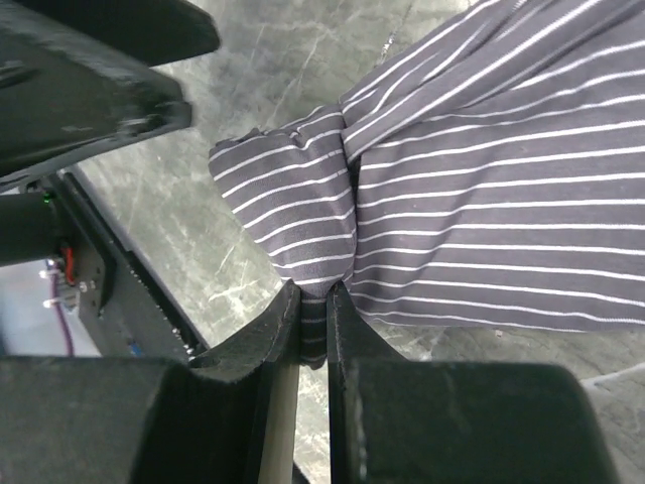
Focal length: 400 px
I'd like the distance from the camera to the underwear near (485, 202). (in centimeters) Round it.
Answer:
12 cm
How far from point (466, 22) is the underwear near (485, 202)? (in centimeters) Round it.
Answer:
6 cm
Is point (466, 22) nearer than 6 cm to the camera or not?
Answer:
no
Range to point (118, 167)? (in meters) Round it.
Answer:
0.30 m
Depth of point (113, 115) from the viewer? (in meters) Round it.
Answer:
0.11 m
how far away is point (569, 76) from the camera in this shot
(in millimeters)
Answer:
105 mm
